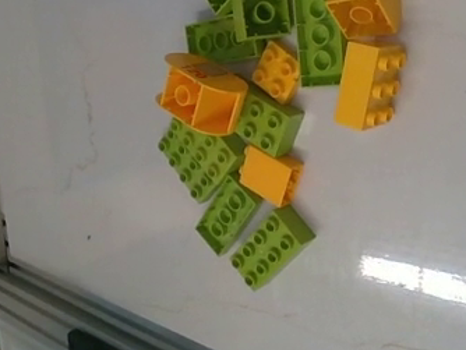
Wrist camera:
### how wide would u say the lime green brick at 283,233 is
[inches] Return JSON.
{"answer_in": 1.2}

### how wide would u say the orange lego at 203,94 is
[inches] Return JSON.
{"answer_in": 2.1}

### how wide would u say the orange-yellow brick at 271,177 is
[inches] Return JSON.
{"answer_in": 1.7}

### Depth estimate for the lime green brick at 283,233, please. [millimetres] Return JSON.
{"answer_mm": 377}

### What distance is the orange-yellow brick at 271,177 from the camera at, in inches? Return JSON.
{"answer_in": 14.9}

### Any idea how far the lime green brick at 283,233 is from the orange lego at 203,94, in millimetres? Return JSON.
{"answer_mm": 111}

